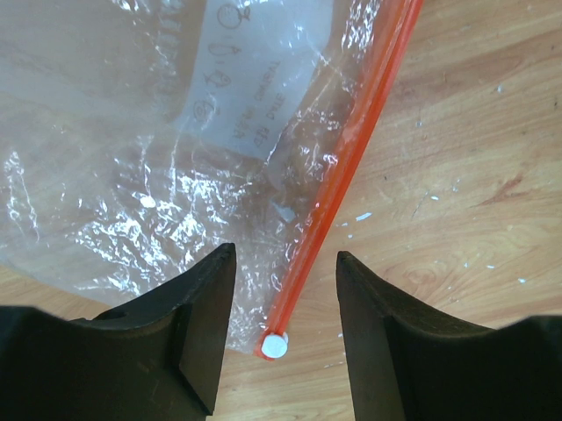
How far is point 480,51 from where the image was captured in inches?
6.14

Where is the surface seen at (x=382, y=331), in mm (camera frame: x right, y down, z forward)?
(21, 26, 75)

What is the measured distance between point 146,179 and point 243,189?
0.173 ft

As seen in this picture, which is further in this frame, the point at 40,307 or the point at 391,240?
the point at 40,307

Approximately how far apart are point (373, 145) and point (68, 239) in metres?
0.179

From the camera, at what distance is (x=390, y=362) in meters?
0.069

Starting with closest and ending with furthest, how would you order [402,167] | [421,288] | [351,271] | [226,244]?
[351,271] → [226,244] → [402,167] → [421,288]

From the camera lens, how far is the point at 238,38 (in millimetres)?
158

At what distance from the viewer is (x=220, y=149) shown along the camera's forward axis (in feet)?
0.578

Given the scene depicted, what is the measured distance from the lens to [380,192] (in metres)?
0.180

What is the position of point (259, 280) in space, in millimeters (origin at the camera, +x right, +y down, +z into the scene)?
(-16, 39, 201)

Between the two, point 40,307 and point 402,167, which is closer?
point 402,167

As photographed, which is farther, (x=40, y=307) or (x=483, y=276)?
(x=40, y=307)

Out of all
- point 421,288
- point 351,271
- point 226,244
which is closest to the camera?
point 351,271

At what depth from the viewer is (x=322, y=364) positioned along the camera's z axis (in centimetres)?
22.0

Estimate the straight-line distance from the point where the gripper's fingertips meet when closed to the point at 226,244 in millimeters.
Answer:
27

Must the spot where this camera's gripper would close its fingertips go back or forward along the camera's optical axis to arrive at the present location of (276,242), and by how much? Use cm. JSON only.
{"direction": "forward", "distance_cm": 4.3}

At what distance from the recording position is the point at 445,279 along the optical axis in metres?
0.196

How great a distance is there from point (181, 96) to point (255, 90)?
0.122 ft

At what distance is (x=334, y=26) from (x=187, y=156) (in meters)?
0.095

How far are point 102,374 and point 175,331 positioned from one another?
0.022 m

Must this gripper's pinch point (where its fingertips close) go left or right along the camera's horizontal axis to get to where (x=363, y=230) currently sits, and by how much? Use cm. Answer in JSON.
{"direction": "right", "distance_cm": 4.3}

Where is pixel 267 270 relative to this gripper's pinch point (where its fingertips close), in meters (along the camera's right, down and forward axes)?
(-0.010, 0.014, 0.049)

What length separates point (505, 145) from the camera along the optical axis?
0.556ft

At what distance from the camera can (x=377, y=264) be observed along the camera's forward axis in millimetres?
194

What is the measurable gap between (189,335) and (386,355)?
0.045 m

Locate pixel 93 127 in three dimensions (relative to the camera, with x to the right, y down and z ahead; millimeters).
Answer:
(-99, -44, 175)
